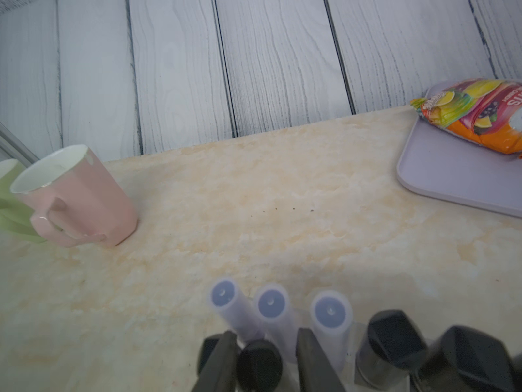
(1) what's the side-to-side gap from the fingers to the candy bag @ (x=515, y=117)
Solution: right 266 millimeters
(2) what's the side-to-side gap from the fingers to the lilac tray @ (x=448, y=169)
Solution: right 204 millimeters
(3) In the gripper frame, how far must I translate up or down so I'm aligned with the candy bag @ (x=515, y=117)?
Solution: up 65 millimeters
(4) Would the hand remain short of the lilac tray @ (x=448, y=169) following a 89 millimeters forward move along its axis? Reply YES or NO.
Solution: YES
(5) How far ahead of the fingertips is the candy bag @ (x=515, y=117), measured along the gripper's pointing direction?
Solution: 191 millimeters
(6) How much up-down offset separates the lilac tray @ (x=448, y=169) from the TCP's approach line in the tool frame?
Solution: up 15 millimeters
